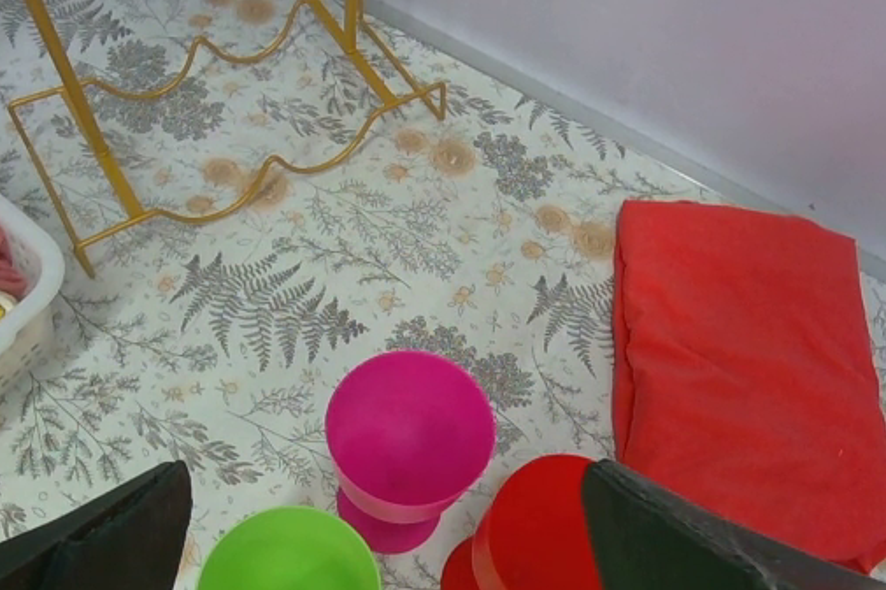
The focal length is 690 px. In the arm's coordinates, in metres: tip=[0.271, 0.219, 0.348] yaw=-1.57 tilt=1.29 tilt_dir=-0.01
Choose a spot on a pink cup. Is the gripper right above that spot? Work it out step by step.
Pink cup: at (409, 418)
Spot straight below the gripper: (371, 588)
Error right in the picture ≈ 0.021 m
Error up in the picture ≈ 0.104 m
Picture right, in the arm's axes = (cos(yaw), sin(yaw)) = (cos(-1.57), sin(-1.57)) = (0.001, -1.000)
Picture up, in the arm's axes = (-sin(yaw), cos(yaw)) = (1.000, 0.001)
Move = error right * picture right + error up * picture up = 0.021 * (0.001, -1.000) + 0.104 * (1.000, 0.001) = (0.104, -0.021) m
New position = tip + move = (0.271, 0.219) + (0.104, -0.021) = (0.375, 0.198) m
Distance to move = sqrt(0.104^2 + (-0.021)^2) = 0.106 m
Lined up (within 0.02 m)? 0.106 >= 0.02, so no
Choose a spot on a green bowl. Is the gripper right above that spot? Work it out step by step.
Green bowl: at (288, 585)
Spot straight below the gripper: (371, 588)
Error right in the picture ≈ -0.041 m
Error up in the picture ≈ 0.005 m
Picture right, in the arm's axes = (cos(yaw), sin(yaw)) = (cos(-1.57), sin(-1.57)) = (0.001, -1.000)
Picture up, in the arm's axes = (-sin(yaw), cos(yaw)) = (1.000, 0.001)
Move = error right * picture right + error up * picture up = -0.041 * (0.001, -1.000) + 0.005 * (1.000, 0.001) = (0.005, 0.041) m
New position = tip + move = (0.271, 0.219) + (0.005, 0.041) = (0.276, 0.260) m
Distance to move = sqrt(0.005^2 + 0.041^2) = 0.041 m
Lined up (within 0.02 m)? 0.041 >= 0.02, so no
